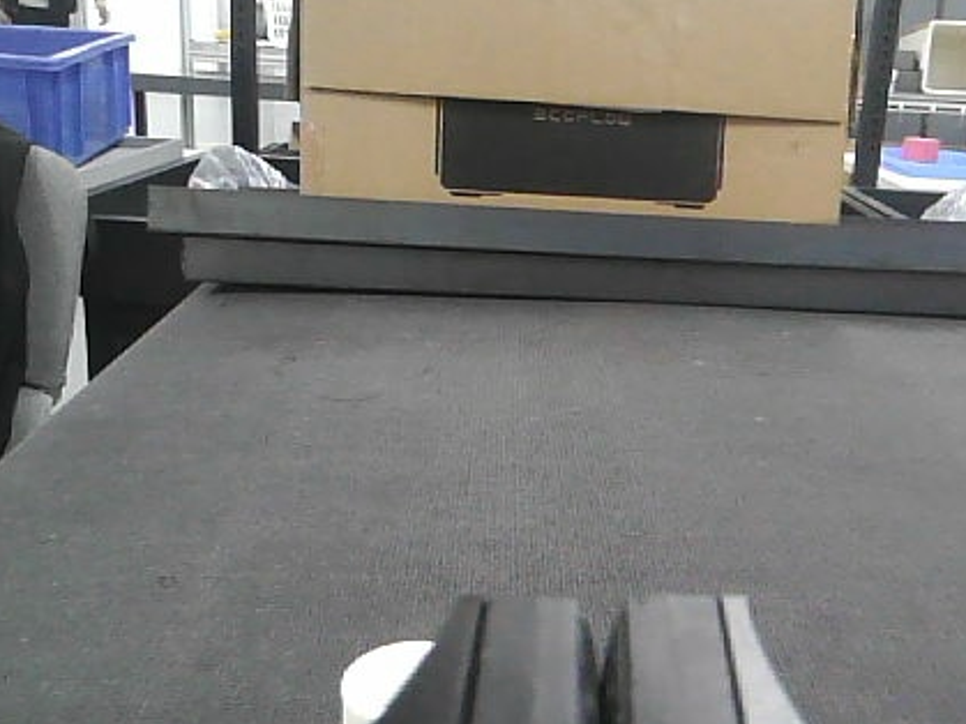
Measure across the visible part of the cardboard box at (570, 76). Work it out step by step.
Physical size ≈ 48.9 cm
Opposite edges: (293, 59), (850, 95)
Size in the image = √((850 − 293)² + (95 − 59)²) = 558 px
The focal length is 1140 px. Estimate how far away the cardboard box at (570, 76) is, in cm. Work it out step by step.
Distance from the camera = focal length × physical size / size in the image = 1140 × 48.9 / 558 = 99.9 cm
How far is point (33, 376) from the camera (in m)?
1.01
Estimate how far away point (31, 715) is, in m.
0.38
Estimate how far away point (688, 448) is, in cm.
66.3
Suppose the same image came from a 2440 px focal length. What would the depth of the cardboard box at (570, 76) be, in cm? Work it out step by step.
Distance from the camera = focal length × physical size / size in the image = 2440 × 48.9 / 558 = 213.8 cm
